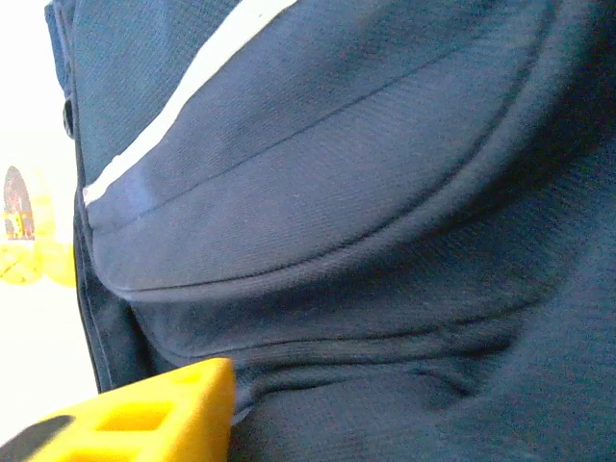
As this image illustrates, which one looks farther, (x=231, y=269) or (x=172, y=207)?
(x=172, y=207)

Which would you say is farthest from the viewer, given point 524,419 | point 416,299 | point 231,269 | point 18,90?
point 18,90

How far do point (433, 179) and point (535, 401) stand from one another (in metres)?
0.042

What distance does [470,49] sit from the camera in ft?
0.230

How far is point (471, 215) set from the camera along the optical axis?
7.7 centimetres

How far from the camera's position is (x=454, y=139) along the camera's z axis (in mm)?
72

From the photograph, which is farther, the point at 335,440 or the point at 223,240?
the point at 223,240

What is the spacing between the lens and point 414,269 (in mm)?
85

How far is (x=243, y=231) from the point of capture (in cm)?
10.8

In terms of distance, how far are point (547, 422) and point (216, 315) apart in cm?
9.1

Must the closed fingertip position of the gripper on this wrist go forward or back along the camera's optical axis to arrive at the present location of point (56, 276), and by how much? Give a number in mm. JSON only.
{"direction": "forward", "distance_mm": 295}

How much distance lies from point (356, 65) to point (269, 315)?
0.224 feet

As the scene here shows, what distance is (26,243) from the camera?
38.3 cm

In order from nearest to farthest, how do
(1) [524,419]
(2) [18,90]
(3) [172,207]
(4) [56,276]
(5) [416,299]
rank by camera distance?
(1) [524,419] < (5) [416,299] < (3) [172,207] < (4) [56,276] < (2) [18,90]

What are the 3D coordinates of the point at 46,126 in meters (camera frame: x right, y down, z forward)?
(-0.300, -0.124, 0.431)

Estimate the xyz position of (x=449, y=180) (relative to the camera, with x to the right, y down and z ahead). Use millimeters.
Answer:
(28, -11, 75)

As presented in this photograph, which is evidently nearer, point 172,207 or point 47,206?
point 172,207

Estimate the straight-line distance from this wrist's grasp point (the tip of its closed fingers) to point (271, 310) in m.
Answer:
0.022

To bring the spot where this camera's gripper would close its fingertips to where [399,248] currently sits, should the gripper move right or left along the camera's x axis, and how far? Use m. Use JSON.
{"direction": "right", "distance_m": 0.020}

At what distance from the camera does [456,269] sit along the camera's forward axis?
83 mm

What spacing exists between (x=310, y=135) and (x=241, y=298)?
5.1 centimetres

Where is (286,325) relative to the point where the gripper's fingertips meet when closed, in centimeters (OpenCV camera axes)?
(-0.7, -1.1, 1.2)

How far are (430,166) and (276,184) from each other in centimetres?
4.2

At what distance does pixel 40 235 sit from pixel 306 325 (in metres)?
0.460

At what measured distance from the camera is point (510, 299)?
80 millimetres

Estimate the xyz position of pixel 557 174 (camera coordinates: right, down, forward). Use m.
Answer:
(0.049, -0.012, 0.073)

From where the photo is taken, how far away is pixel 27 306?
367 mm
